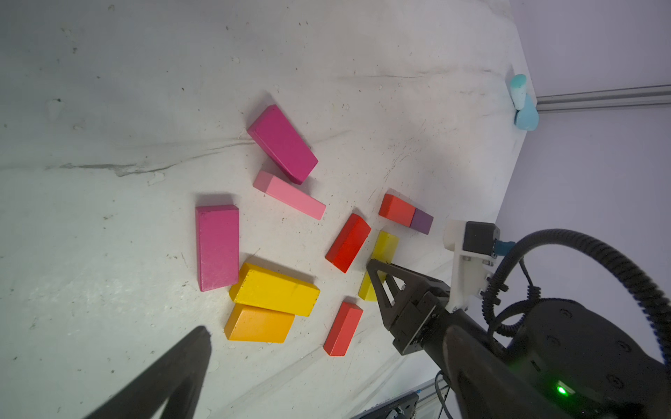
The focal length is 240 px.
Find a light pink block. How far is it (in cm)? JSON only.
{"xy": [269, 184], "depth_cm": 18.2}
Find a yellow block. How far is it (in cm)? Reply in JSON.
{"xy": [264, 288], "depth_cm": 21.4}
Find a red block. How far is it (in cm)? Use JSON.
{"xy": [348, 317], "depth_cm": 30.0}
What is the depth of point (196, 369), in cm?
8.5
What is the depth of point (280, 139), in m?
0.193
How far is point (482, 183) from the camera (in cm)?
50.9
